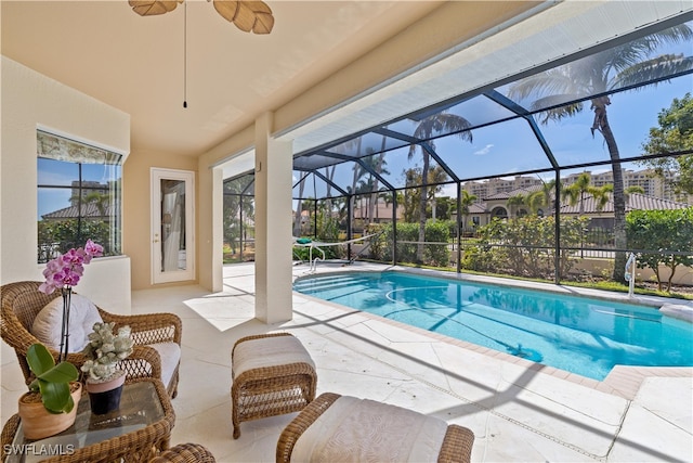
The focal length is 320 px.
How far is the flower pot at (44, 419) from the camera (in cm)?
118.3
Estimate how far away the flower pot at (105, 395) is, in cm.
135.1
